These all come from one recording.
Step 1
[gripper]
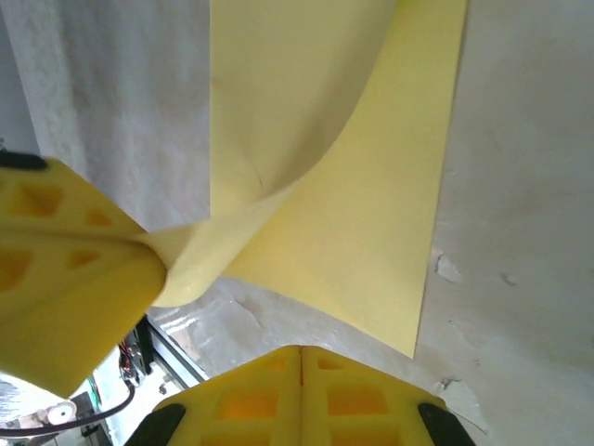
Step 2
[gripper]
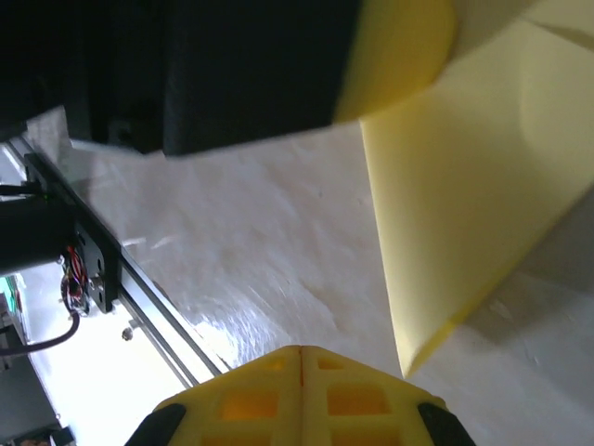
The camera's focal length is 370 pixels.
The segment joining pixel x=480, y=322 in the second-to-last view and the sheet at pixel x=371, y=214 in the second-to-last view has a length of 4 cm.
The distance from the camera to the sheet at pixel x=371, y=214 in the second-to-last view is 12 cm.
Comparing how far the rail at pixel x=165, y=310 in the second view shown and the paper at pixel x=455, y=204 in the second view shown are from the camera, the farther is the rail.
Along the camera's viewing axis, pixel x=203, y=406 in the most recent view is 6 cm out.
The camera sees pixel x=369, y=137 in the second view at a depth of 11 cm.
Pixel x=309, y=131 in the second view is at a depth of 7 cm.
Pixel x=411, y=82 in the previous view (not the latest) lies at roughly 10 cm from the camera.
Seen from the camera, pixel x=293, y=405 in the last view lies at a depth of 6 cm.
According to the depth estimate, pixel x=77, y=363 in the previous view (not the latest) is 8 cm from the camera.
